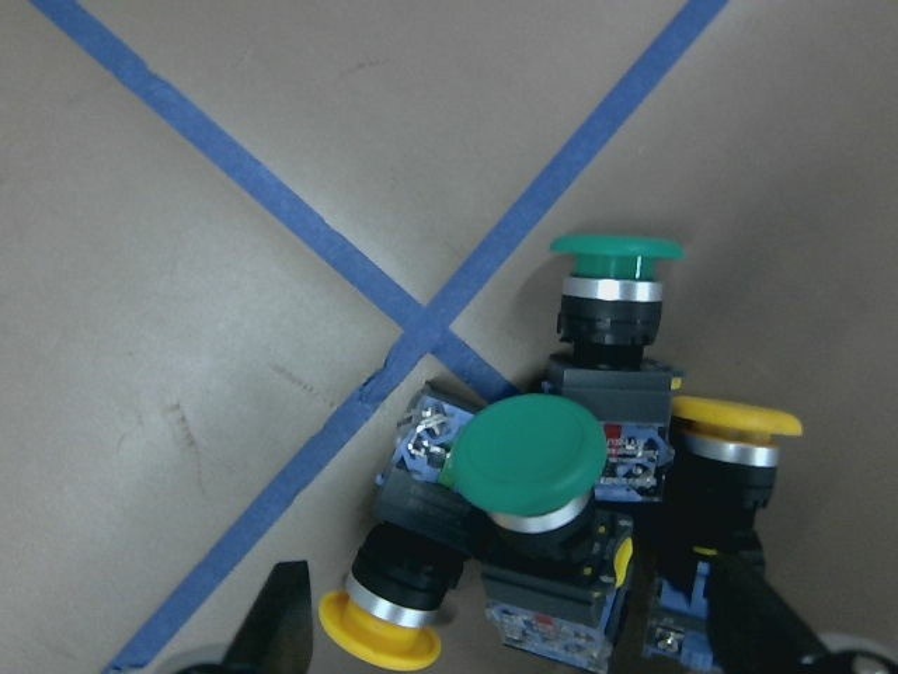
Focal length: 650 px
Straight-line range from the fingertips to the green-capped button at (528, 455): 29 mm.
